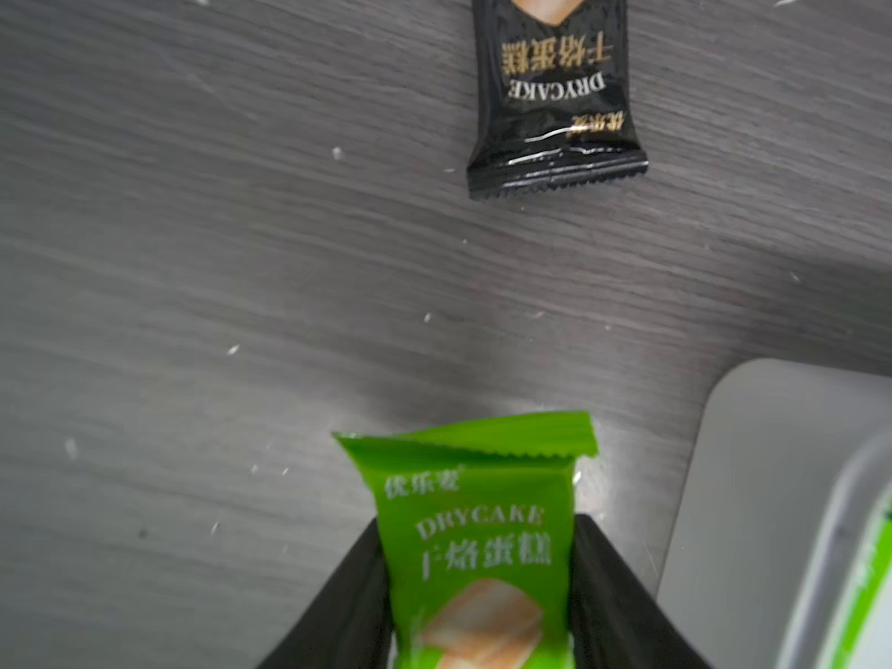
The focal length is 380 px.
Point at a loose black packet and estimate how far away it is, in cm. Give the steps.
Location: (556, 88)
Edges: (478, 100), (629, 100)
Size in pixels = 629 − 478 = 151 px
Actual size ≈ 4.4 cm
Distance = focal length × actual size / size in pixels = 380 × 4.4 / 151 = 11.1 cm
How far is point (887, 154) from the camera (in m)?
0.13
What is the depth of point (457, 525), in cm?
7.7
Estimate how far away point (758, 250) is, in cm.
13.1
